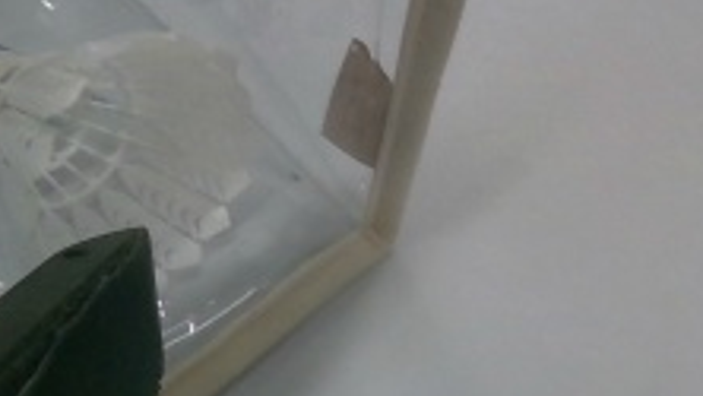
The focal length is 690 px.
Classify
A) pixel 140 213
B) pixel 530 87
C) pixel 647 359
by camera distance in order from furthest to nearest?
pixel 530 87, pixel 647 359, pixel 140 213

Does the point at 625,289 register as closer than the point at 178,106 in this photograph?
No

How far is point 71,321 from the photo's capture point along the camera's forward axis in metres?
0.072

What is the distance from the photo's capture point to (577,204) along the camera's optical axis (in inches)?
9.07

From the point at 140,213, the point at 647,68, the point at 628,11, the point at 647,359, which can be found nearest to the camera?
the point at 140,213

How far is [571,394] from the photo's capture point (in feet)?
0.603

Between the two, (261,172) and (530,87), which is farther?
(530,87)

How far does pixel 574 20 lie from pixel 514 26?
3.6 cm

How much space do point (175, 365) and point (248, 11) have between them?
0.448 ft

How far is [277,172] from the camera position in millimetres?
201

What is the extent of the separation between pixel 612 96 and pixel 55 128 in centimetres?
20.9

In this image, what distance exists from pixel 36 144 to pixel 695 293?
20.0cm

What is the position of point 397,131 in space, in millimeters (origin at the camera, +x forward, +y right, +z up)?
(159, 11, 15)

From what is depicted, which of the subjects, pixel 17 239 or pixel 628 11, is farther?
pixel 628 11

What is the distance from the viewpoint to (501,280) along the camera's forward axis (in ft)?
0.660

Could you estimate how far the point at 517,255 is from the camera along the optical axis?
20.9 centimetres

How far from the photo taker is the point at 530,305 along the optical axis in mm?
198

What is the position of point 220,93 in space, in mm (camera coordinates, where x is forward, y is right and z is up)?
(191, -36, 29)

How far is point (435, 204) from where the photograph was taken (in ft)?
0.696

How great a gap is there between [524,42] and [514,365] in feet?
0.484

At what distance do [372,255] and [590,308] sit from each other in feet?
0.232

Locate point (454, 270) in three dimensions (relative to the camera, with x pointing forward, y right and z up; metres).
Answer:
(0.198, 0.030, -0.021)

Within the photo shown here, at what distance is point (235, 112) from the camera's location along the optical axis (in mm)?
202
